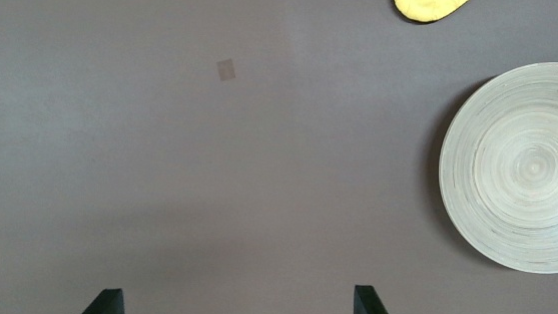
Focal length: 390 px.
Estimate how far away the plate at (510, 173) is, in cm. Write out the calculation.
Real span ~ 27.9 cm
Edges: (510, 70), (510, 267)
Span in the image = 267 - 70 = 197 px
Depth = focal length * real span / span in the image = 390 * 27.9 / 197 = 55.2 cm
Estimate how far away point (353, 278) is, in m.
0.596
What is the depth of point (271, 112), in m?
0.589
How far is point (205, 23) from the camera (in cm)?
58.7
